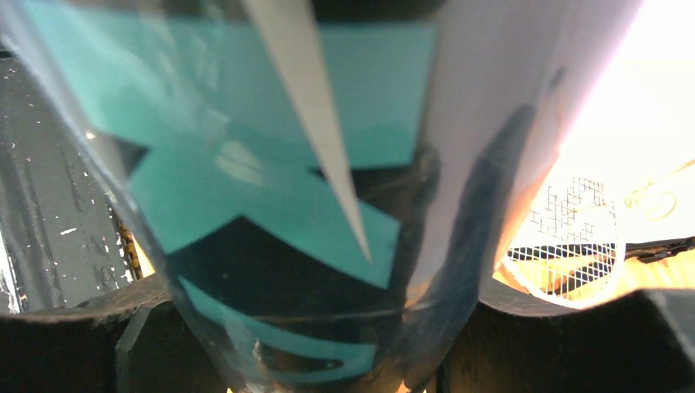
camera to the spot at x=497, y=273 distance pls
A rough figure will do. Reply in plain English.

The camera is 35 centimetres from the spot at x=497, y=273.

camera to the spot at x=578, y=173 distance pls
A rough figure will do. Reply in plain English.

The camera is 41 centimetres from the spot at x=578, y=173.

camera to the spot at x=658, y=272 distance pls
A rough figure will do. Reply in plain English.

The camera is 44 centimetres from the spot at x=658, y=272.

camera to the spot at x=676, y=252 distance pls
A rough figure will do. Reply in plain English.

The camera is 43 centimetres from the spot at x=676, y=252.

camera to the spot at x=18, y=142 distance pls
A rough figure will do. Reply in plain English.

The camera is 24 centimetres from the spot at x=18, y=142.

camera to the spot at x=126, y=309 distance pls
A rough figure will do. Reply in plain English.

The camera is 7 centimetres from the spot at x=126, y=309.

